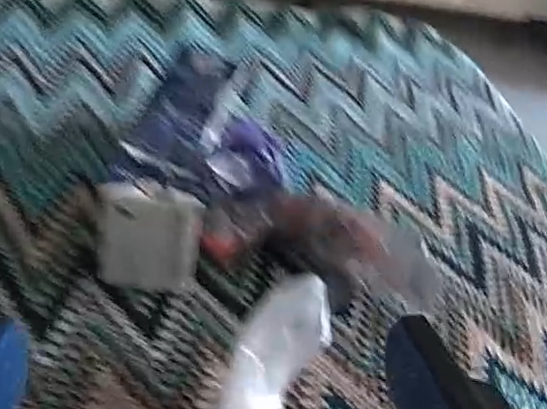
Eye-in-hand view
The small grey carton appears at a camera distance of 9.1in.
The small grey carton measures 1.6in across.
